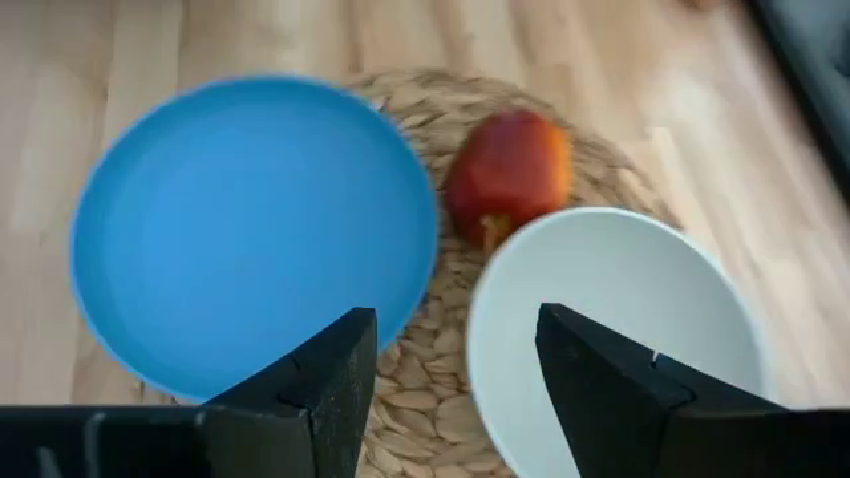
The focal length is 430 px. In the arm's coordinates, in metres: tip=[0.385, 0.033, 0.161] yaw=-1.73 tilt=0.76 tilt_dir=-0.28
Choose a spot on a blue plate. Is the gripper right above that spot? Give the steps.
Blue plate: pixel (255, 223)
Where the gripper would land: (408, 375)
Gap right in the image ~ -0.097 m
Gap up in the image ~ 0.087 m
Image right, in the arm's axes = (cos(yaw), sin(yaw)) = (cos(-1.73), sin(-1.73)) = (-0.159, -0.987)
Image up, in the arm's axes = (-sin(yaw), cos(yaw)) = (0.987, -0.159)
Move = gap right * image right + gap up * image up = -0.097 * (-0.159, -0.987) + 0.087 * (0.987, -0.159) = (0.101, 0.082) m
Goal = tip + move = (0.385, 0.033) + (0.101, 0.082) = (0.486, 0.115) m
Distance to move = sqrt(0.101**2 + 0.082**2) = 0.130 m
Lined up (within 0.02 m)? 0.130 >= 0.02, so no
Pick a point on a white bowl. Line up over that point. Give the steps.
White bowl: pixel (598, 259)
Where the gripper would land: (408, 375)
Gap right in the image ~ 0.100 m
Gap up in the image ~ 0.059 m
Image right, in the arm's axes = (cos(yaw), sin(yaw)) = (cos(-1.73), sin(-1.73)) = (-0.159, -0.987)
Image up, in the arm's axes = (-sin(yaw), cos(yaw)) = (0.987, -0.159)
Move = gap right * image right + gap up * image up = 0.100 * (-0.159, -0.987) + 0.059 * (0.987, -0.159) = (0.042, -0.108) m
Goal = tip + move = (0.385, 0.033) + (0.042, -0.108) = (0.427, -0.075) m
Distance to move = sqrt(0.042**2 + (-0.108)**2) = 0.116 m
Lined up to begin with (within 0.02 m)? 0.116 >= 0.02, so no
